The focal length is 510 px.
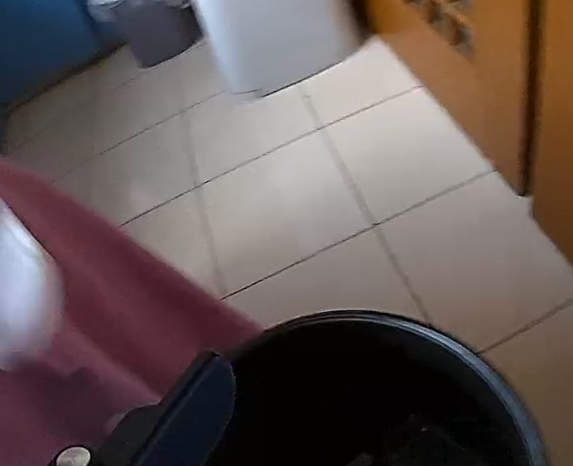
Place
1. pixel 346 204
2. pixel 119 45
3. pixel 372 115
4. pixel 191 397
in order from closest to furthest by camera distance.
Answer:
pixel 191 397 → pixel 346 204 → pixel 372 115 → pixel 119 45

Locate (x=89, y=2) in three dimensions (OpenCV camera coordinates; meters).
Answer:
(-0.627, -0.643, 1.321)

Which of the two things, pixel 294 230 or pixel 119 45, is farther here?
pixel 119 45

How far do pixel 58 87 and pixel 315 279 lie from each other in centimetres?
130.1

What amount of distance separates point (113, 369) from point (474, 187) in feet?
2.40

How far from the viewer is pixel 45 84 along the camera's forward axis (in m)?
1.61

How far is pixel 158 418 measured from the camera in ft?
0.30

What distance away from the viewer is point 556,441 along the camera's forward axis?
576 millimetres

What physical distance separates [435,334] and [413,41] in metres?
0.84

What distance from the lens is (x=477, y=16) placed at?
638mm

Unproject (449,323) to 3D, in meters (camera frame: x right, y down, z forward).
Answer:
(0.241, 0.139, 0.731)

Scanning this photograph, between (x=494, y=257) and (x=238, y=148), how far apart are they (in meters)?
0.61

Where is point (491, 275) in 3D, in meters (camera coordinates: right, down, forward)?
(0.317, 0.069, 0.747)

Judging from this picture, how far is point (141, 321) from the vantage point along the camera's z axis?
1.378 ft

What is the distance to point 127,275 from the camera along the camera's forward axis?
16.75 inches

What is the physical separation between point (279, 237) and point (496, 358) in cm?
44.2

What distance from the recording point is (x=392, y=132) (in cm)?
99.1

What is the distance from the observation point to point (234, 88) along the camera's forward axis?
3.965ft

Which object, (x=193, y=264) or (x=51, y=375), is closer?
(x=51, y=375)

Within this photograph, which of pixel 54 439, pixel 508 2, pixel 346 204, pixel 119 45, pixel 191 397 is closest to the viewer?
pixel 191 397

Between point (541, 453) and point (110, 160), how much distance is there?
1.25m

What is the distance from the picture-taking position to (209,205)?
1.04 metres

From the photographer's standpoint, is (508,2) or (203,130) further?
(203,130)
